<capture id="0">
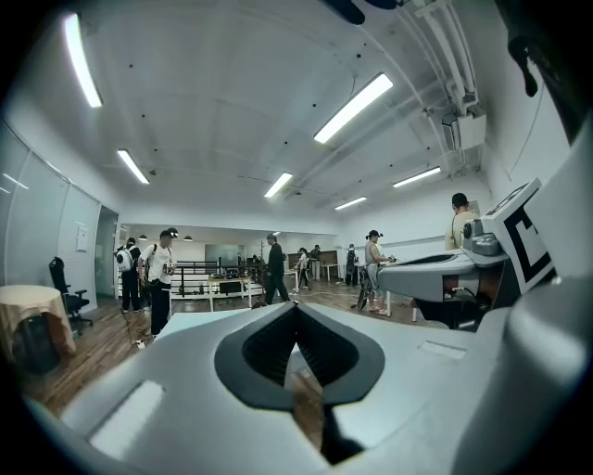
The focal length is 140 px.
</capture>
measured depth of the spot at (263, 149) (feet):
10
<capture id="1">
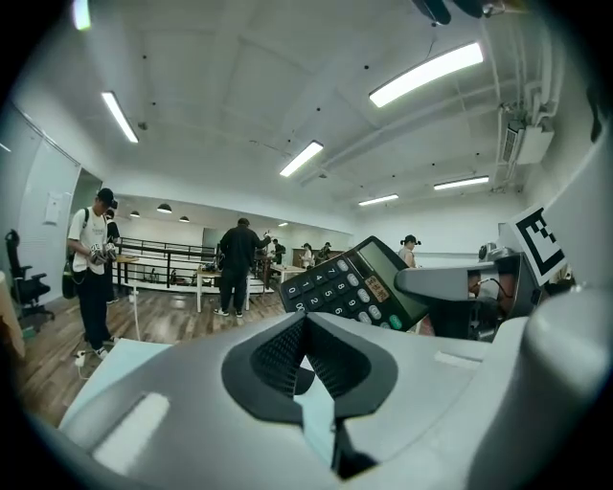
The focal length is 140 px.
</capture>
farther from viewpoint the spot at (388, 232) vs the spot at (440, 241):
spot at (388, 232)
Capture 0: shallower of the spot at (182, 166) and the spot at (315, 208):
spot at (182, 166)
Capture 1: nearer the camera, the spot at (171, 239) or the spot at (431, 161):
spot at (431, 161)
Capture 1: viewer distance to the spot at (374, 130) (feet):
7
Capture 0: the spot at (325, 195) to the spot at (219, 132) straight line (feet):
13
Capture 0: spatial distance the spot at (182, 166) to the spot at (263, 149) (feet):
8
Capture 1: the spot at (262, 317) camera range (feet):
8
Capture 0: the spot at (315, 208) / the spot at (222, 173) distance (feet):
13
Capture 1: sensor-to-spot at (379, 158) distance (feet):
9
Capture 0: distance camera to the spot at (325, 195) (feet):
16
